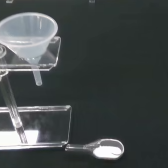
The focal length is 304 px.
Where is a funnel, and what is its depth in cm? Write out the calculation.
Location: (26, 34)
Edge pixels: (4, 19), (47, 45)
Size in pixels = sqrt((47 - 4)**2 + (45 - 19)**2) = 50 px
Real size ~ 7.9 cm
Depth = focal length * real size / size in pixels = 304 * 7.9 / 50 = 48.0 cm
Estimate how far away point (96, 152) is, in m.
0.555
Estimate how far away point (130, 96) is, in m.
0.671
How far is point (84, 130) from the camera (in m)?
0.599
